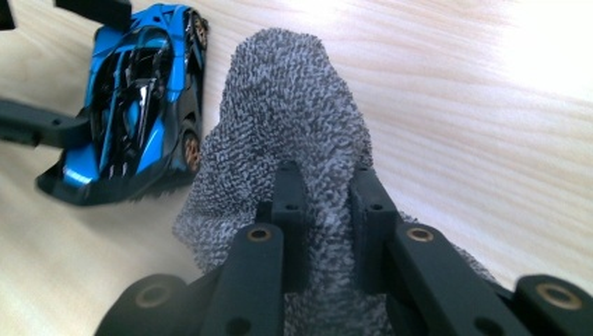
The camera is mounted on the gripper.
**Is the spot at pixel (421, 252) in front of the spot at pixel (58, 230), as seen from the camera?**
Yes.

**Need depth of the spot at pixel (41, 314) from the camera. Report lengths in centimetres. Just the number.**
14.9

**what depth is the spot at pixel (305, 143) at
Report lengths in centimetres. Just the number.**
7.5

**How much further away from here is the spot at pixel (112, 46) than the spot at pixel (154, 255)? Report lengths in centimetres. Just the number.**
3.4

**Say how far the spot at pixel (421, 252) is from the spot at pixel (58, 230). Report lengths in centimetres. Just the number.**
18.9

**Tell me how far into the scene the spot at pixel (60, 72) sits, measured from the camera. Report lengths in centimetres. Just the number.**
21.8

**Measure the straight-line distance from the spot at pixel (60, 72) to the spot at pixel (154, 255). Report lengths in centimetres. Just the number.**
16.4

